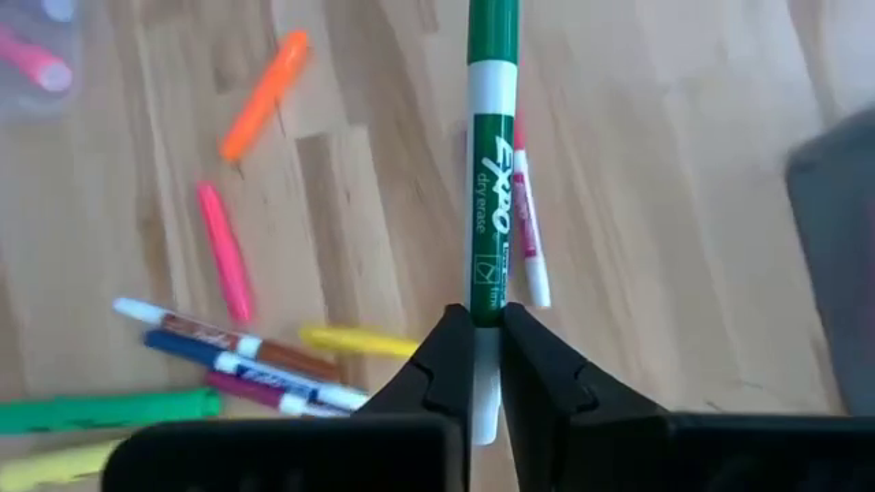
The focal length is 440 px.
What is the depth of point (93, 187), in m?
0.27
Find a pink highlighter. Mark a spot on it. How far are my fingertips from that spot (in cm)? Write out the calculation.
Where the fingertips would meet: at (489, 322), depth ≈ 10.9 cm
Pink highlighter: at (223, 241), depth ≈ 25.4 cm
Ahead = object depth - fingertip depth = 25.4 - 10.9 = 14.5 cm
Right of the fingertips ≈ -13.9 cm
Down from the fingertips ≈ -2.2 cm
Straight-line distance = sqrt(ahead^2 + right^2 + down^2) = sqrt(14.5^2 + (-13.9)^2 + (-2.2)^2) = 20.2 cm
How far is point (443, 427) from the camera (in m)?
0.04
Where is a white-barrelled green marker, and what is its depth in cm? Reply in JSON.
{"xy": [487, 56], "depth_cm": 9.1}
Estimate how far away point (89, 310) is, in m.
0.26
